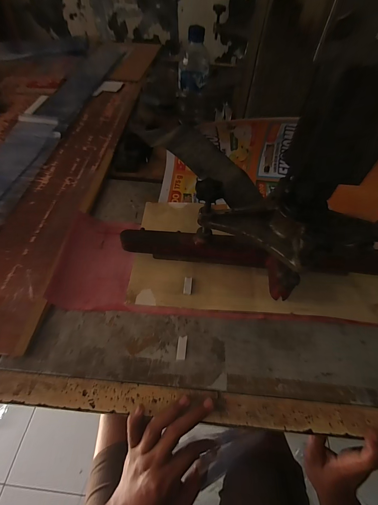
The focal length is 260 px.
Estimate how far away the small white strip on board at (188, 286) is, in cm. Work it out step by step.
Edges: (188, 277), (186, 295)
Real size ≈ 2.8 cm
Size in the image = √((188 - 186)² + (295 - 277)²) = 18 px
Depth = focal length · real size / size in the image = 260 · 2.8 / 18 = 40.4 cm
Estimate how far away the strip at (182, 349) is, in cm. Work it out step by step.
Edges: (182, 336), (180, 360)
Real size ≈ 3.4 cm
Size in the image = √((182 - 180)² + (360 - 336)²) = 24 px
Depth = focal length · real size / size in the image = 260 · 3.4 / 24 = 36.8 cm
